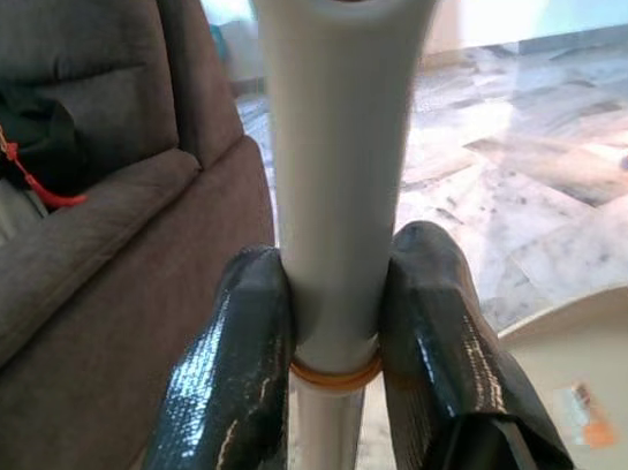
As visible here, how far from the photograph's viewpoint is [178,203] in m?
0.876

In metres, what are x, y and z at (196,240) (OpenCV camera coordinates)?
(-0.231, 0.010, 0.913)

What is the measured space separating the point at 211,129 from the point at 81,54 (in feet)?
0.879

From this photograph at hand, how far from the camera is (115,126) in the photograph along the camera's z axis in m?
0.841

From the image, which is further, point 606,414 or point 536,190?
point 536,190

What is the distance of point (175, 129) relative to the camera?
0.914 m

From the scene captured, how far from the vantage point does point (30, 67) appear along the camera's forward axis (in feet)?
2.798

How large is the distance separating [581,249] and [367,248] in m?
1.245

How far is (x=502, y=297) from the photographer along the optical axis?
1.080m

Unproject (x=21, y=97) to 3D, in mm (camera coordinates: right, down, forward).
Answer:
(-533, -251, 835)

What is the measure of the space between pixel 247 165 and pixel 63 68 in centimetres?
40.4

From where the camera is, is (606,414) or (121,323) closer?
(606,414)

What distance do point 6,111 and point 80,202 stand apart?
230 mm

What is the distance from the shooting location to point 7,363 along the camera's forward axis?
22.81 inches

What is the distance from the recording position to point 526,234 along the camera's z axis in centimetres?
124.4

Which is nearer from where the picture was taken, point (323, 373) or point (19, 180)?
point (323, 373)

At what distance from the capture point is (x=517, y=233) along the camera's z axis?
125.5 centimetres

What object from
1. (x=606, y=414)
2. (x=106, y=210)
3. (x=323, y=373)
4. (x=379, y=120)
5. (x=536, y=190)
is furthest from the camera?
(x=536, y=190)

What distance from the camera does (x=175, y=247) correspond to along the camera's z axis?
86.7 centimetres

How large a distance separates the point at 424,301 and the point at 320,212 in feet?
0.073

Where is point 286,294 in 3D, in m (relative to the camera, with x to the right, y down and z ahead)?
(-0.005, 0.010, 0.079)

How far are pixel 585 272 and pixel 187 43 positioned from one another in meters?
0.995

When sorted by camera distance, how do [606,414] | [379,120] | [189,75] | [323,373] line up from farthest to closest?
[189,75] > [606,414] > [323,373] > [379,120]
